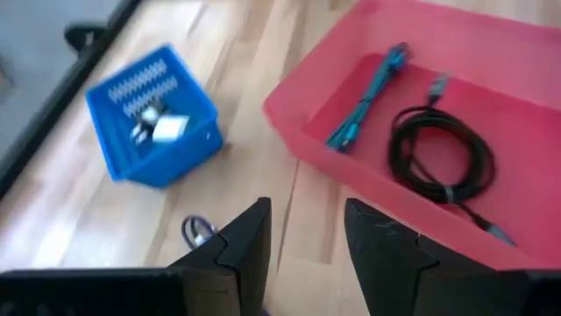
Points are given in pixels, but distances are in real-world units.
From point (456, 50), how far is point (352, 76)?
0.104 m.

Camera distance of point (411, 119)?
0.259 m.

From where the camera is, is point (456, 50) the more distant one compared to point (352, 76)?
No.

How far is point (111, 240) located from point (411, 119)?
0.318 m.

how far behind point (222, 232), depth-wise, is point (394, 152)?
0.178 m.

